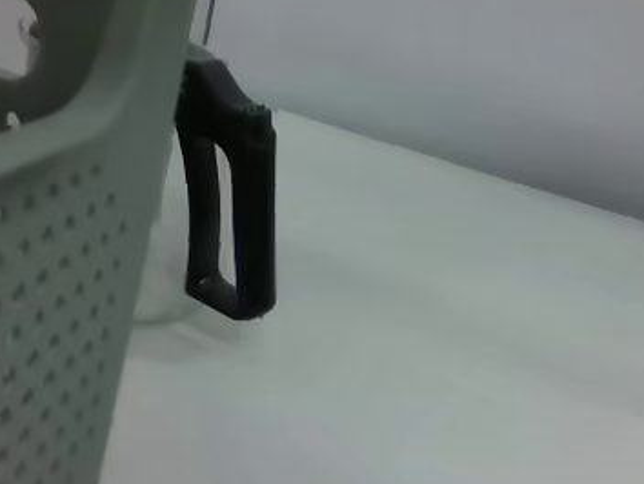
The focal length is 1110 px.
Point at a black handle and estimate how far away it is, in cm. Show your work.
Position in the image: (215, 111)
Endpoints: (226, 68), (226, 315)
Apparent size = 315 - 68 = 247 px
Actual size ≈ 10.5 cm
Depth = focal length × actual size / apparent size = 1110 × 10.5 / 247 = 47.2 cm
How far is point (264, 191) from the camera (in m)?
0.457
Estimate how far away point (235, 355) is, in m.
0.495
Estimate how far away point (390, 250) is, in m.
0.652
